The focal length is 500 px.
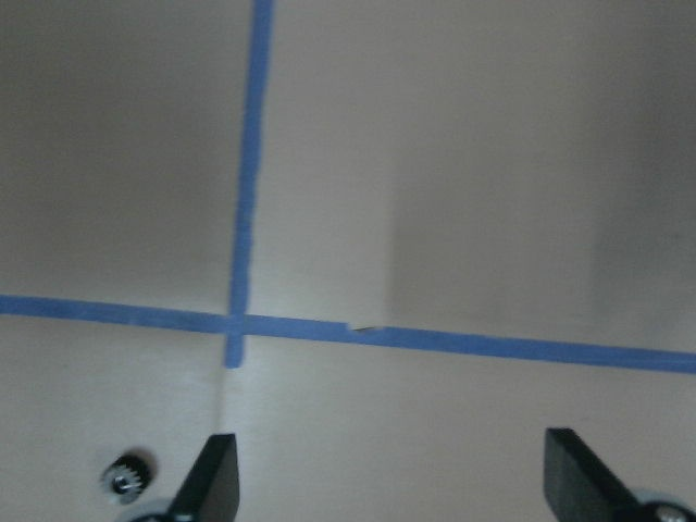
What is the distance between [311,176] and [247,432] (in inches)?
5.32

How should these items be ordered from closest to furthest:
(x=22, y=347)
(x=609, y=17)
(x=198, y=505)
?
1. (x=198, y=505)
2. (x=609, y=17)
3. (x=22, y=347)

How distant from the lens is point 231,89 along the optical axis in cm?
24.2

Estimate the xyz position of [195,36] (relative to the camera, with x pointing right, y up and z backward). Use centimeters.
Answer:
(-7.6, 10.6, -24.0)

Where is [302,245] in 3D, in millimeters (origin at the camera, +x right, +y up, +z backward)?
(-26, 6, -248)

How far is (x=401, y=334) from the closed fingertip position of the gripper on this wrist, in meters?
0.095

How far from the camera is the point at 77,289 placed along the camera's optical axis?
0.840 feet

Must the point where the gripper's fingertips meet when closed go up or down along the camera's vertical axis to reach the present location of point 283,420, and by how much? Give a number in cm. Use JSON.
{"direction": "down", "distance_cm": 2.4}

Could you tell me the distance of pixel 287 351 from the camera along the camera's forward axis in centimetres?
25.4

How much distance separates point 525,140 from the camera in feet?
0.781

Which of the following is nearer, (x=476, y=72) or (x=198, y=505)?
(x=198, y=505)

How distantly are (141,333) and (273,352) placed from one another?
6.8 centimetres

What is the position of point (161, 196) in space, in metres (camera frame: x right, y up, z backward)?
(-0.096, 0.030, -0.249)

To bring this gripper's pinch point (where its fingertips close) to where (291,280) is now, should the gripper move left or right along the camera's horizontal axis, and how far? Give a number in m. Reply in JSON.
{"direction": "left", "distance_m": 0.042}

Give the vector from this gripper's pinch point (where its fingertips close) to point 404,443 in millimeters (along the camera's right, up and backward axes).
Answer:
(14, -35, -97)

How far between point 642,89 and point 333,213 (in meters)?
0.155

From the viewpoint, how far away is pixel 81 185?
25.0 centimetres

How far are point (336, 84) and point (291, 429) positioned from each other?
173mm

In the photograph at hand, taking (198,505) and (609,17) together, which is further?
(609,17)

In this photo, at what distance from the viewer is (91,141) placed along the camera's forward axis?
248 millimetres

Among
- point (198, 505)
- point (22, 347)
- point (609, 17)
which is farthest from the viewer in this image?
point (22, 347)

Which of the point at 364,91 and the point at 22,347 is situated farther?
the point at 22,347

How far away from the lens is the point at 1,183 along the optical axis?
0.828 ft

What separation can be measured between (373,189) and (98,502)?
0.221 m

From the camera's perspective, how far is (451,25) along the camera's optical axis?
234mm

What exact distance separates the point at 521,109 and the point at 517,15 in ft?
0.140

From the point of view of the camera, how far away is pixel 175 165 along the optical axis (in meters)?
0.247
